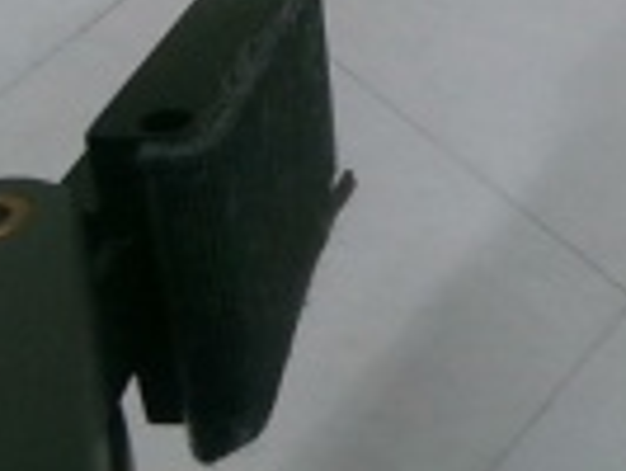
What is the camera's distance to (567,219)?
0.144 meters

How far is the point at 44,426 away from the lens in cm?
6.5

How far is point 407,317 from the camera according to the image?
14.2cm

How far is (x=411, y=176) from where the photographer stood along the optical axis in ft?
0.493

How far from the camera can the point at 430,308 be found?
14.2cm

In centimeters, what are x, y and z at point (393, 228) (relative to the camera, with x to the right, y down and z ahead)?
(1.2, -0.1, 14.8)

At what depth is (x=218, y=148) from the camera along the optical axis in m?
0.082

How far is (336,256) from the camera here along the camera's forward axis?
147mm

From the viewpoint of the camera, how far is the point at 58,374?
0.068m

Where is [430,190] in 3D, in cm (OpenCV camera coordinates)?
(1.7, -0.7, 14.9)

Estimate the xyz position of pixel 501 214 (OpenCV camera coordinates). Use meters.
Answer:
(0.027, -0.003, 0.146)

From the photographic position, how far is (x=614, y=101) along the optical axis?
0.491ft

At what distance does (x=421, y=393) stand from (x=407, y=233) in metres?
0.023
